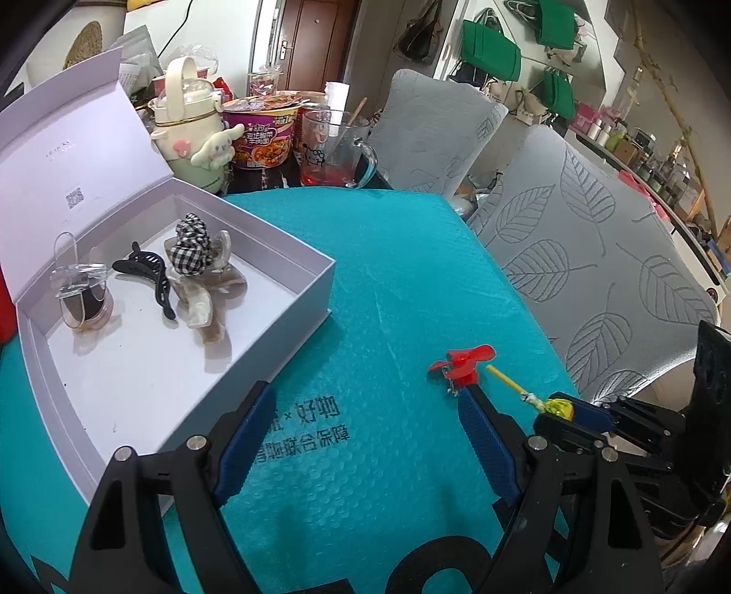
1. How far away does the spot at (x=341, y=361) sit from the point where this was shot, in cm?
20.6 centimetres.
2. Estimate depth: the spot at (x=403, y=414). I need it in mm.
188 millimetres.
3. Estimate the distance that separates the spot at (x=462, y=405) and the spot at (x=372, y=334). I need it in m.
0.124 metres.
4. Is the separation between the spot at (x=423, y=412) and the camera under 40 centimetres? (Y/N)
Y.
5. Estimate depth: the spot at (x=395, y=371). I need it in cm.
20.9 centimetres.
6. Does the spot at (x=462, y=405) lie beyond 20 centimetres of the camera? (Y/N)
N.
